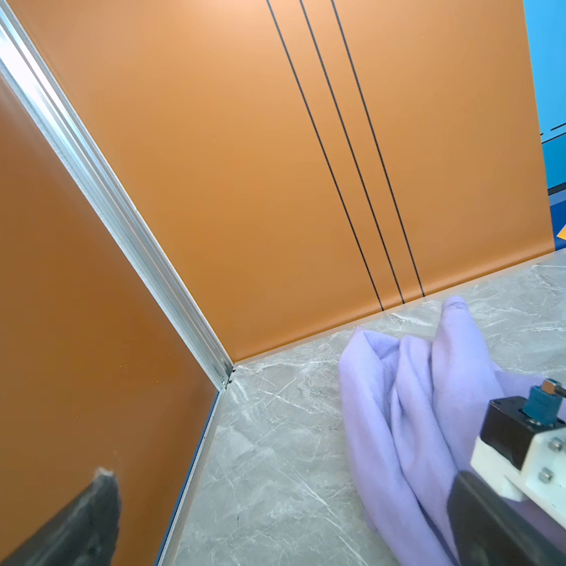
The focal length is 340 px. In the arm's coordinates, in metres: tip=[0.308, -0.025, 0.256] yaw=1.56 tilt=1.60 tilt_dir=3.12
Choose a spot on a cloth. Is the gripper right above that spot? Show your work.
Cloth: at (418, 388)
Spot straight below the gripper: below the picture
Error right in the picture ≈ 0.065 m
Error up in the picture ≈ 0.185 m
Picture right, in the arm's axes = (cos(yaw), sin(yaw)) = (cos(1.56), sin(1.56)) = (0.011, 1.000)
Picture up, in the arm's axes = (-sin(yaw), cos(yaw)) = (-1.000, 0.011)
Move = error right · picture right + error up · picture up = 0.065 · (0.011, 1.000) + 0.185 · (-1.000, 0.011) = (-0.184, 0.067) m
Target = tip + move = (0.308, -0.025) + (-0.184, 0.067) = (0.124, 0.042) m
Length of the move = √((-0.184)² + 0.067²) = 0.196 m
Lined up (within 0.02 m)? 0.196 ≥ 0.02, so no
